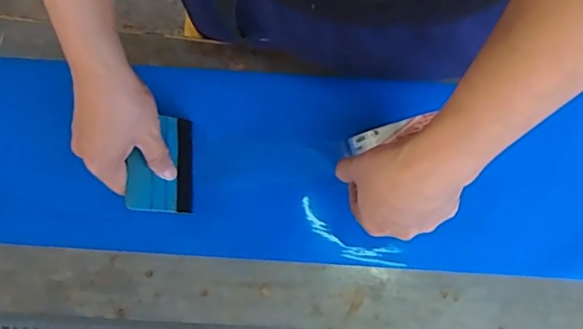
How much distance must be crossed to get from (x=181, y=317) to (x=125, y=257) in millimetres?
81

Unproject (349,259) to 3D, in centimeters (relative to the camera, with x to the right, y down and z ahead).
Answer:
(5.7, 9.4, 53.9)

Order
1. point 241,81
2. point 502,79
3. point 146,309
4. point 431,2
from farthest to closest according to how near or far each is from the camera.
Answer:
point 241,81 > point 146,309 > point 431,2 > point 502,79

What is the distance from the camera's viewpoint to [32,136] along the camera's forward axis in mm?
558

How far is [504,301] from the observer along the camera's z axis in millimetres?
537

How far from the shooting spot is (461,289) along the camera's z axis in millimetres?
537

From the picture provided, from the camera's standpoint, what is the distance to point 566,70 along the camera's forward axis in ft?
1.039

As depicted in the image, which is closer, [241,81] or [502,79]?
[502,79]

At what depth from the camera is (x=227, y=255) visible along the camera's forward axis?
538 mm

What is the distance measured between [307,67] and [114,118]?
0.204 meters

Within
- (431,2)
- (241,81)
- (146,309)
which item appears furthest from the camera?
(241,81)

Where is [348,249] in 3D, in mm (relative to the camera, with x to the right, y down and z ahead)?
(56, 84, 540)

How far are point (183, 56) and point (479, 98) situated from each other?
344mm

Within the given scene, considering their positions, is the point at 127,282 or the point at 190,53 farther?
the point at 190,53

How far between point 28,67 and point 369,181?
1.284 feet

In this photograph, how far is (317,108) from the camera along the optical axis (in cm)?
56.8

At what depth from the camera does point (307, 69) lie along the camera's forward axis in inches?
21.73

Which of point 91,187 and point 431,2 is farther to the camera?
point 91,187

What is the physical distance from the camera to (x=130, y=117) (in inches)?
17.85

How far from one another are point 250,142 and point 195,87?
0.083m

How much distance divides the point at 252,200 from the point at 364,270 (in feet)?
0.433

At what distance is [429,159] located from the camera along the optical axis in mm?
375

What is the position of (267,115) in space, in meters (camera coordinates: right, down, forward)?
(-0.026, -0.052, 0.566)
